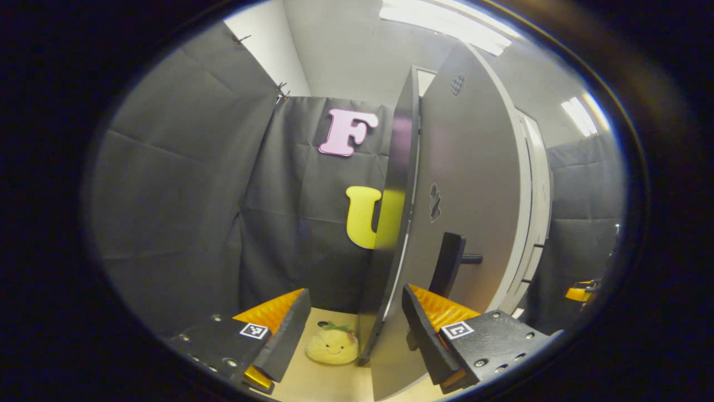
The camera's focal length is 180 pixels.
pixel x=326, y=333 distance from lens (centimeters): 50.2
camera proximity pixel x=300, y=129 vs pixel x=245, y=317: pixel x=245, y=317
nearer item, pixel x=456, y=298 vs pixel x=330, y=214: pixel x=456, y=298
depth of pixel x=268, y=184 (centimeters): 91.6
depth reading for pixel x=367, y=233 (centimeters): 94.9
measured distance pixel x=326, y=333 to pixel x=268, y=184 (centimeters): 88.7
